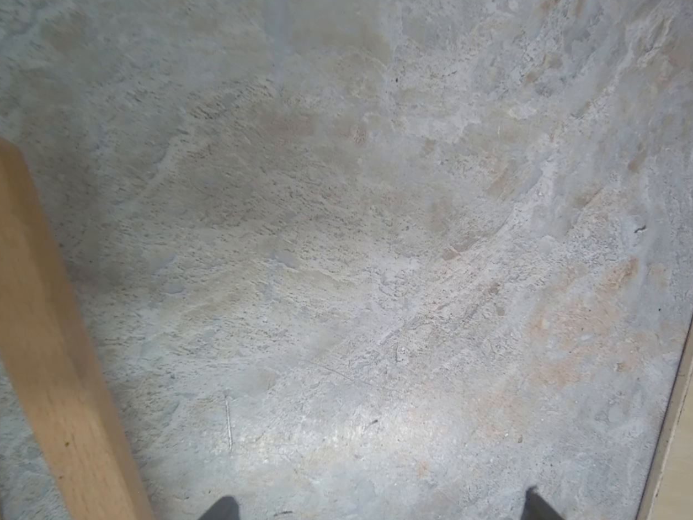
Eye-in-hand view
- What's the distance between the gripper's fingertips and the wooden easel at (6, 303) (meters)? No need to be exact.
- 0.12 m
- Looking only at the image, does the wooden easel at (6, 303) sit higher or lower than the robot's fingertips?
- higher
